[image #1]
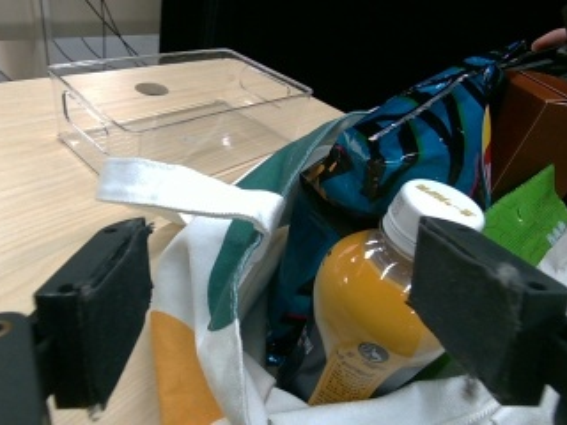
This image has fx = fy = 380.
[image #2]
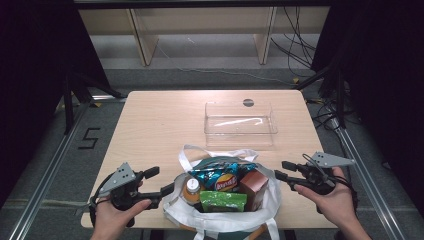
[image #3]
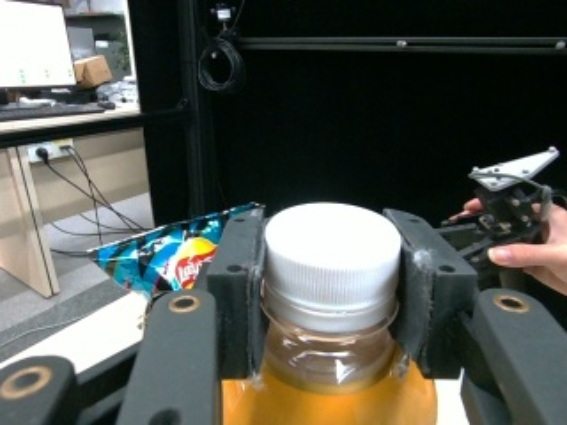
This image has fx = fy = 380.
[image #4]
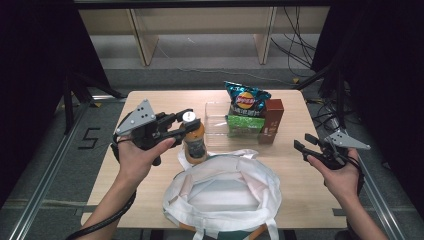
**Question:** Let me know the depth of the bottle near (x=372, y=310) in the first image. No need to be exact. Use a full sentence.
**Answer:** Judging by eye, the bottle near (x=372, y=310) in the first image is 15 cm from the camera.

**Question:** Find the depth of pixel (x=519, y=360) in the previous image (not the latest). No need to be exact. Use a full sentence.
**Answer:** The picture puts pixel (x=519, y=360) in the previous image (not the latest) at a depth of 5 cm.

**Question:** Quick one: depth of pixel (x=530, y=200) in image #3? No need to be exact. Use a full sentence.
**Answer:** The depth of pixel (x=530, y=200) in image #3 is 35 cm.

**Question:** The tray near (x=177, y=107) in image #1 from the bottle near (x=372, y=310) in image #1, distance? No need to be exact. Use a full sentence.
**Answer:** The real-world distance between the tray near (x=177, y=107) in image #1 and the bottle near (x=372, y=310) in image #1 is approximately 45 cm.

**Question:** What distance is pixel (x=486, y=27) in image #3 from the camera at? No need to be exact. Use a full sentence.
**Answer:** The picture puts pixel (x=486, y=27) in image #3 at a depth of 98 cm.

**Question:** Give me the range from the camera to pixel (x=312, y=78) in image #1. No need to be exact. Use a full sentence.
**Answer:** The picture puts pixel (x=312, y=78) in image #1 at a depth of 129 cm.

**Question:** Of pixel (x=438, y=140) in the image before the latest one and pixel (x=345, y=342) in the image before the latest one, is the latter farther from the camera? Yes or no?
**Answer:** No

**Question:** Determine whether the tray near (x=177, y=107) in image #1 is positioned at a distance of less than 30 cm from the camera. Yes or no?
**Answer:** No

